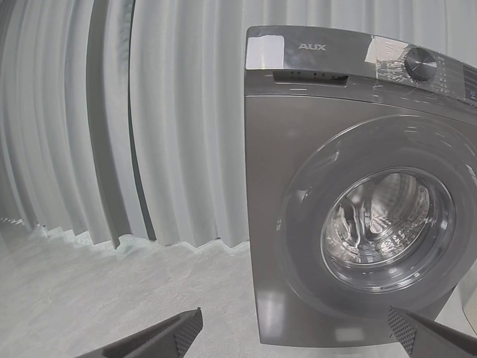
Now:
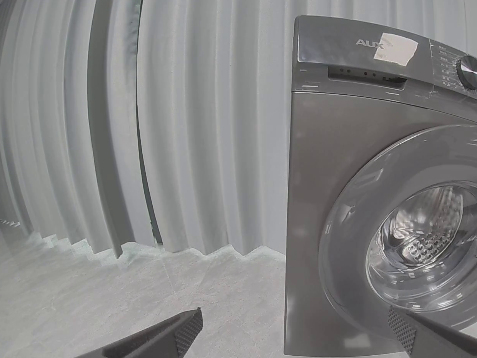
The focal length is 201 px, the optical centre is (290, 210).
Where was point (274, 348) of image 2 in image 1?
[252, 337]
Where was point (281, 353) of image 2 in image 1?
[258, 342]
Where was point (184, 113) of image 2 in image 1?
[172, 116]
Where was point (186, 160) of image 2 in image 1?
[174, 160]
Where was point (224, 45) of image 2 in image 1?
[208, 50]
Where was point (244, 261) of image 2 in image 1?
[230, 255]
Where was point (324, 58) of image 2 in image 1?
[269, 64]
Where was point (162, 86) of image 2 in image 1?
[153, 90]
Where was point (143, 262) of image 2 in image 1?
[138, 255]
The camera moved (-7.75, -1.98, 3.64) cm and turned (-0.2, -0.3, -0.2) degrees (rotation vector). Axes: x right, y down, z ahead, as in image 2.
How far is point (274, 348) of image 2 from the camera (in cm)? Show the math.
Match in image 1: (252, 337)
Lens distortion: too large to triangulate
Depth by eye: about 59.2 cm
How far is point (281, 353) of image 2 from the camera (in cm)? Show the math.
Match in image 1: (258, 342)
Lens distortion: too large to triangulate
Depth by eye: about 57.5 cm
